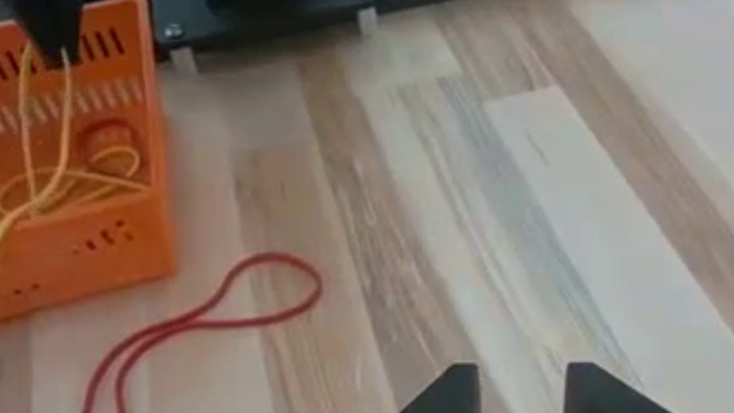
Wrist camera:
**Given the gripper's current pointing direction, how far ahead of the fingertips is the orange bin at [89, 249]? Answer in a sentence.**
Projected onto the approach axis, the distance from the fingertips to the orange bin at [89, 249] comes to 6.3 inches.

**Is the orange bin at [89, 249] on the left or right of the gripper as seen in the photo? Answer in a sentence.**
In the photo, the orange bin at [89, 249] is found to the left of the gripper.

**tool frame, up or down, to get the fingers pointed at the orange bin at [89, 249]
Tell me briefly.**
It's down.

